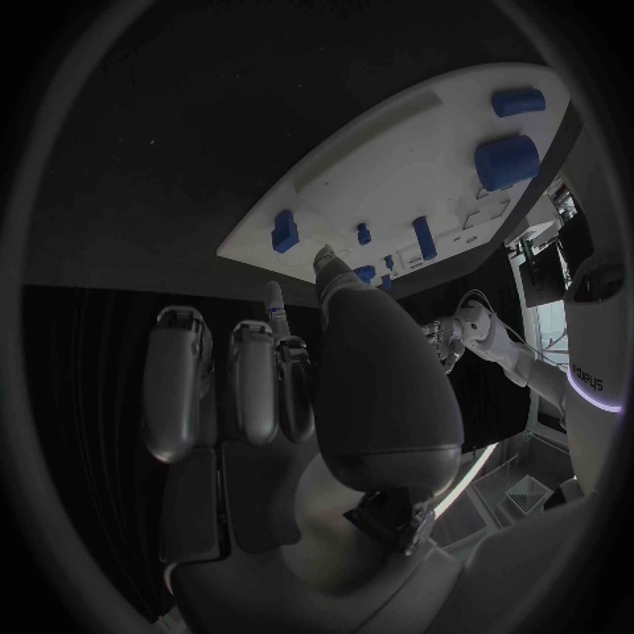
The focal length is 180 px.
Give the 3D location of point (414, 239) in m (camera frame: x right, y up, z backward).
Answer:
(0.158, 0.096, -0.241)

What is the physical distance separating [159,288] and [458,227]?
18.65 inches

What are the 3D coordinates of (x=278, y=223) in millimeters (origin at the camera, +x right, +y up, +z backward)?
(-30, 65, -146)

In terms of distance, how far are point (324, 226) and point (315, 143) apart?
83 mm

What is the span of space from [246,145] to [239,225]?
69 millimetres

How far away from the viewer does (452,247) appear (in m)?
0.28

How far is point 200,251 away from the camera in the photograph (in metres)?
0.17

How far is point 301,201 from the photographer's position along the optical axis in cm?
14.0

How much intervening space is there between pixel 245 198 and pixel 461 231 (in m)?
0.31

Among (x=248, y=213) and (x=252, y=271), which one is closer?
(x=248, y=213)

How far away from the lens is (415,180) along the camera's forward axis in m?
0.11

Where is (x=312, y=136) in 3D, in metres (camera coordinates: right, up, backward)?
(0.000, 0.096, -0.095)

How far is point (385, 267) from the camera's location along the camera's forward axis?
13.05 inches

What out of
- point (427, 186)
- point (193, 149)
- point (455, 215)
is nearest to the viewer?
point (193, 149)

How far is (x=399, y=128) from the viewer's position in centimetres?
7.5

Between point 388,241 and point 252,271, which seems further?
point 252,271

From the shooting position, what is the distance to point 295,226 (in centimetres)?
14.7

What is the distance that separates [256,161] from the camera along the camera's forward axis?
10.3cm

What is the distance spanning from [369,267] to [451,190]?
17.7cm

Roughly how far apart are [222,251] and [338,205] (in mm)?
128

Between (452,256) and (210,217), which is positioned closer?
(210,217)

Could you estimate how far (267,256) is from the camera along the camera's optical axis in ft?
0.70

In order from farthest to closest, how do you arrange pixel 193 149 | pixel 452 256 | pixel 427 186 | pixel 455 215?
pixel 452 256, pixel 455 215, pixel 427 186, pixel 193 149
